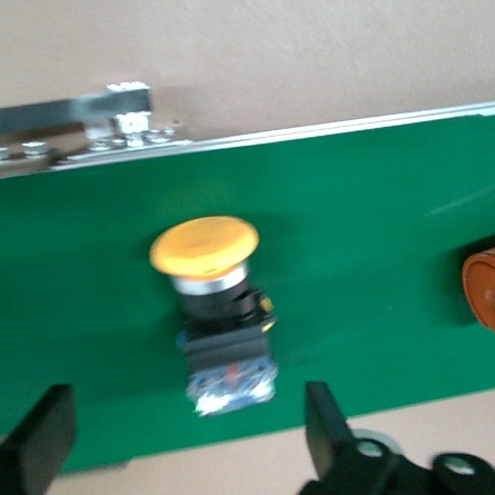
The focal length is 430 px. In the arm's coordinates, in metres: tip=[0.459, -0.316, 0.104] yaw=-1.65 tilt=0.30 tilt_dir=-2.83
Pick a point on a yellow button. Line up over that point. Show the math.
Yellow button: at (211, 295)
Going straight down, the gripper lands at: (188, 368)
Error right in the image ≈ 0.012 m
Error up in the image ≈ 0.030 m
Image right, in the arm's axes = (cos(yaw), sin(yaw)) = (cos(-1.65), sin(-1.65)) = (-0.079, -0.997)
Image up, in the arm's axes = (-sin(yaw), cos(yaw)) = (0.997, -0.079)
Move = error right · image right + error up · image up = 0.012 · (-0.079, -0.997) + 0.030 · (0.997, -0.079) = (0.029, -0.014) m
Target = tip + move = (0.459, -0.316) + (0.029, -0.014) = (0.488, -0.330) m
Length of the move = √(0.029² + (-0.014)²) = 0.032 m
Already lined up (within 0.02 m)? 0.032 ≥ 0.02, so no
